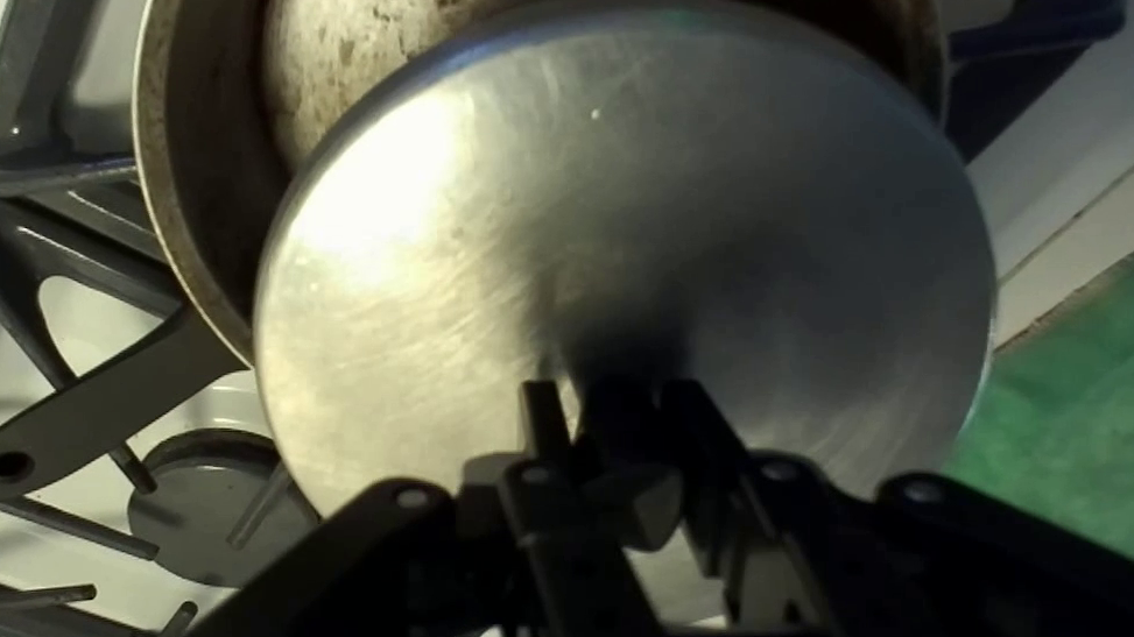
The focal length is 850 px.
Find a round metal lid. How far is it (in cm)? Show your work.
Pixel: (639, 190)
Edge pixels: (262, 261), (986, 234)
Size in pixels = √((986 − 262)² + (261 − 234)²) = 725 px
True size ≈ 13.1 cm
Distance from the camera = focal length × true size ÷ size in pixels = 850 × 13.1 ÷ 725 = 15.4 cm
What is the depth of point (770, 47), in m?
0.136
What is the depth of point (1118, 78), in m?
0.252
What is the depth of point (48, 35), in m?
0.246
